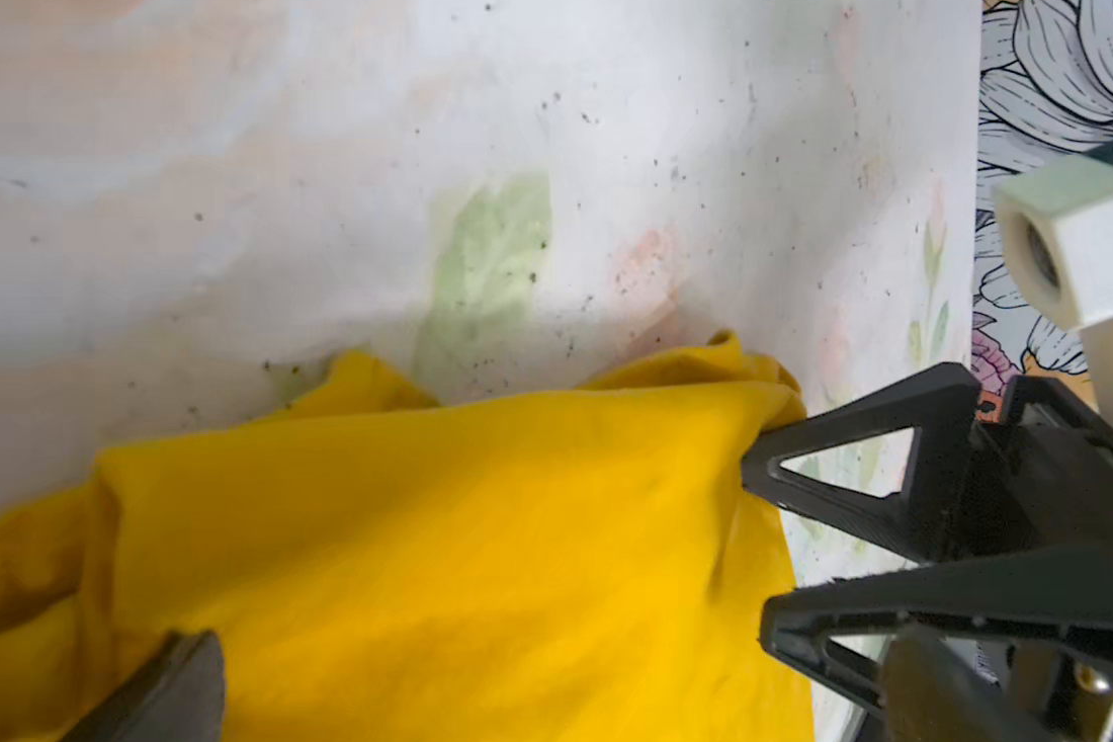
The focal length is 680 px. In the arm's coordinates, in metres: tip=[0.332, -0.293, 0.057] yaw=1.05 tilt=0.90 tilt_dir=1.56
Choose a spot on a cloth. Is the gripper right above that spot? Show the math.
Cloth: pixel (516, 724)
Going straight down, the gripper lands at: (435, 613)
Offset right in the image ≈ 0.018 m
Offset up in the image ≈ -0.027 m
Image right, in the arm's axes = (cos(yaw), sin(yaw)) = (cos(1.05), sin(1.05)) = (0.498, 0.867)
Image up, in the arm's axes = (-sin(yaw), cos(yaw)) = (-0.867, 0.498)
Move = offset right × image right + offset up × image up = 0.018 × (0.498, 0.867) + (-0.027) × (-0.867, 0.498) = (0.032, 0.002) m
Target = tip + move = (0.332, -0.293) + (0.032, 0.002) = (0.364, -0.291) m
Distance to move = √(0.032² + 0.002²) = 0.032 m
Lined up (within 0.02 m)? 0.032 ≥ 0.02, so no
